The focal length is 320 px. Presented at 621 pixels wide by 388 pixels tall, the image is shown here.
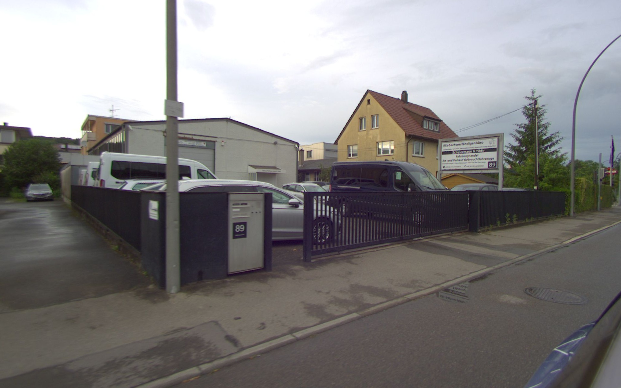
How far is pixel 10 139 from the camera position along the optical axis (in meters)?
41.9

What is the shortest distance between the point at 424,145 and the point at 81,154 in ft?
95.2

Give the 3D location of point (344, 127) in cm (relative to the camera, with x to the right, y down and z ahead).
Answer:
(431, -679, 3621)

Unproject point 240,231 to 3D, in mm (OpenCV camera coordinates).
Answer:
(-1053, 631, 5147)

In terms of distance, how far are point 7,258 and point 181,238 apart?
4.07 meters

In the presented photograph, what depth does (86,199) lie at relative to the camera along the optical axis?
16761 millimetres

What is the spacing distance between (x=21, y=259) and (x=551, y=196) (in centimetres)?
2003

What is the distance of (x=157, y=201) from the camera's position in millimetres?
4430

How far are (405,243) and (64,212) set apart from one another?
58.2 feet

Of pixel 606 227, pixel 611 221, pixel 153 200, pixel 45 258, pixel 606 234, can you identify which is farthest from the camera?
pixel 611 221

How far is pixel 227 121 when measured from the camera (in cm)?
2708

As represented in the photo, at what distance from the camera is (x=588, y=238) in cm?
1020

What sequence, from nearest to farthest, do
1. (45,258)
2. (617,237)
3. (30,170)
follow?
1. (45,258)
2. (617,237)
3. (30,170)

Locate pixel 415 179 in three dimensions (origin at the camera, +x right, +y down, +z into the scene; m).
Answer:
(3.99, -0.37, 11.77)

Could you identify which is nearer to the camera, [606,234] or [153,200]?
[153,200]

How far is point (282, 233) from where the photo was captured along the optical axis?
7.38 m

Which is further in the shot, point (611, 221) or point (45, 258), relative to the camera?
point (611, 221)

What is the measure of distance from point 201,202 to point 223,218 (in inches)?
16.6

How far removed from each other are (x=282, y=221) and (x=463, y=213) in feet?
21.3

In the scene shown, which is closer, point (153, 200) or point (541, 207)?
point (153, 200)

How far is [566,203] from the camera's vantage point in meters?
17.6

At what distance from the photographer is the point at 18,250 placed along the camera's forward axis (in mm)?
6691

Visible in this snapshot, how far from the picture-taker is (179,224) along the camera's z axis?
435cm
